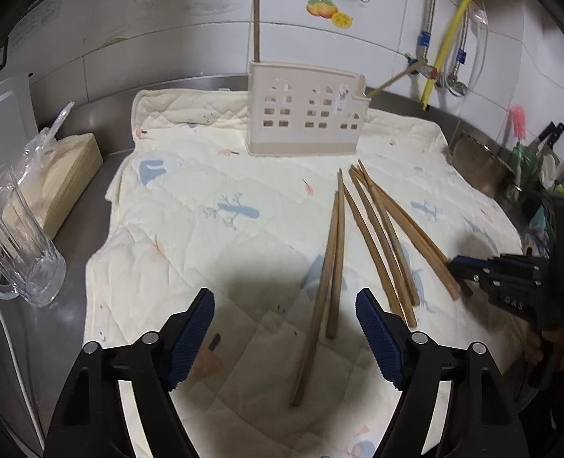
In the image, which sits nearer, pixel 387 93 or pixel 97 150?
pixel 97 150

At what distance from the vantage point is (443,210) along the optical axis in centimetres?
29.0

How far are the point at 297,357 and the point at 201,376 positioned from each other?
0.07m

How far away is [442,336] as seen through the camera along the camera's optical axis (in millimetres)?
151

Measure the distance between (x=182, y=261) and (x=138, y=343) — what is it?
130mm

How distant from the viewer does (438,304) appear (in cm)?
17.6

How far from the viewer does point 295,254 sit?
20.9cm

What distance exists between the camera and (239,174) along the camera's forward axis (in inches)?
11.56

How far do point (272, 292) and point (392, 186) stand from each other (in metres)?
0.25

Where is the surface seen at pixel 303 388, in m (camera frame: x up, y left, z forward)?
(-0.106, -0.014, 0.124)

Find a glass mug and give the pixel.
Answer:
(20, 247)

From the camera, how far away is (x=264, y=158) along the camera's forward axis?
1.085ft

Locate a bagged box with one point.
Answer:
[57, 177]

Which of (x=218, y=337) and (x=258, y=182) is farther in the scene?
(x=258, y=182)

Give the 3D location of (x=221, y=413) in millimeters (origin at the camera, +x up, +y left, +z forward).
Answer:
(-117, 39, 106)

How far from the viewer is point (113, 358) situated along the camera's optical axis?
57mm

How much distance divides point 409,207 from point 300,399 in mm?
274

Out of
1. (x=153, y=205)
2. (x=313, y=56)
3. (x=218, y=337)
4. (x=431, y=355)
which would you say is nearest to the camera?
(x=431, y=355)

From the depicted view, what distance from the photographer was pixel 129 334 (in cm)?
13.3
